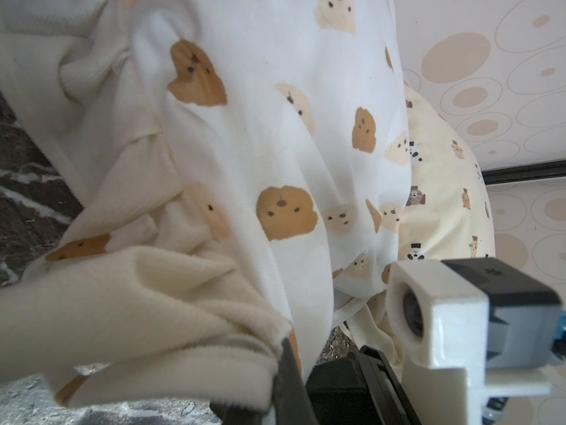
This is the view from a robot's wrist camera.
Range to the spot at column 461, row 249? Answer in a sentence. From where the picture was taken, the spot at column 461, row 249 is about 36.1 centimetres away.
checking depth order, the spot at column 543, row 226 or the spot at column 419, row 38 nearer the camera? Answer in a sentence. When the spot at column 543, row 226 and the spot at column 419, row 38 are compared by distance to the camera, the closer is the spot at column 419, row 38.
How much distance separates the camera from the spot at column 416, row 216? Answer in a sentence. Relative to the camera, the spot at column 416, row 216 sits at a depth of 36.5 centimetres.
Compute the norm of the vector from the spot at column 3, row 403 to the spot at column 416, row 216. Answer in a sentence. Going straight from the spot at column 3, row 403 to the spot at column 416, row 216 covers 44.0 centimetres.
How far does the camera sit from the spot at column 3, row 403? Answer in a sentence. Seen from the camera, the spot at column 3, row 403 lies at a depth of 14.0 centimetres.
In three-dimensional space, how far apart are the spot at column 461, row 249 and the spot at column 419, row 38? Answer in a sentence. Measured in 3D, the distance from the spot at column 461, row 249 to the spot at column 419, row 38 is 35.6 centimetres.
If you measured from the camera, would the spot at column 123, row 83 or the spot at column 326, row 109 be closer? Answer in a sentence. Between the spot at column 123, row 83 and the spot at column 326, row 109, the one closer to the camera is the spot at column 123, row 83.
